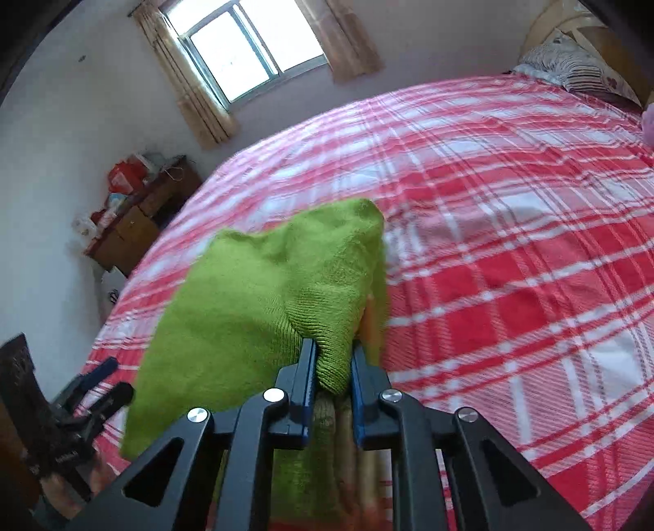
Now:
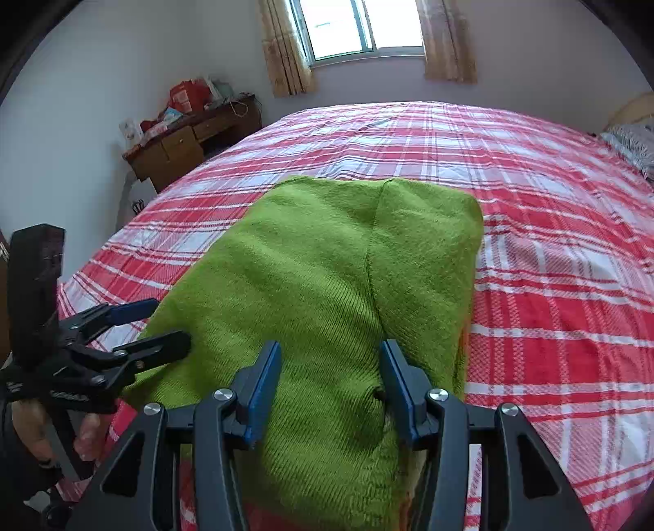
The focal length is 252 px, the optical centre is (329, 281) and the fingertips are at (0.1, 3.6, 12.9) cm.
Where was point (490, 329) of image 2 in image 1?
[409, 318]
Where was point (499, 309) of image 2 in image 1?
[416, 295]
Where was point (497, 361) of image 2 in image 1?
[422, 344]
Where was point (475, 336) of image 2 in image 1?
[394, 329]
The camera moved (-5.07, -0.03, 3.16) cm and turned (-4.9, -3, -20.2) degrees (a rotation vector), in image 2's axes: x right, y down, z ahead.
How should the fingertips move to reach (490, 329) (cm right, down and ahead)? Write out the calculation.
Match in image 1: (409, 318)
Lens distortion: too large to triangulate
Depth by eye: about 14.1 cm
Right of the camera: about 10.8 cm
Down from the camera: about 3.3 cm
From the fingertips = (right, down, depth) - fingertips = (10.8, 3.3, 14.1) - (0.1, 3.6, 12.9) = (10.7, -0.3, 1.2) cm
Between the fingers? no
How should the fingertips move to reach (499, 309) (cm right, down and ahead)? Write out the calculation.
Match in image 1: (416, 295)
Lens distortion: too large to triangulate
Depth by eye: about 14.9 cm
Right of the camera: about 12.1 cm
Down from the camera: about 2.0 cm
From the fingertips = (right, down, depth) - fingertips = (12.1, 2.0, 14.9) - (0.1, 3.6, 12.9) = (12.0, -1.6, 2.0) cm
Between the fingers? no
